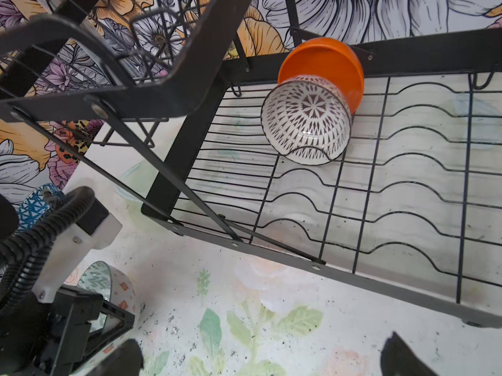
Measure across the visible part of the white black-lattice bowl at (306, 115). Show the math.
Real span ~ 10.8 cm
Opposite edges: (286, 81), (328, 161)
Span in pixels = sqrt((328 - 286)**2 + (161 - 81)**2) = 90 px
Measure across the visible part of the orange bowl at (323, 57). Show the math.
Real span ~ 9.7 cm
Opposite edges: (289, 54), (363, 84)
Span in pixels = sqrt((363 - 289)**2 + (84 - 54)**2) = 80 px
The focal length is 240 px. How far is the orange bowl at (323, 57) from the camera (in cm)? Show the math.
Depth = focal length * real span / span in pixels = 240 * 9.7 / 80 = 29.1 cm
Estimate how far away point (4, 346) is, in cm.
16.8
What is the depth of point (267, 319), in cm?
29.2
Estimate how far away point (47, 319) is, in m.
0.19
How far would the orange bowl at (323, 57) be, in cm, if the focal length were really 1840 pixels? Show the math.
Depth = focal length * real span / span in pixels = 1840 * 9.7 / 80 = 223.1 cm
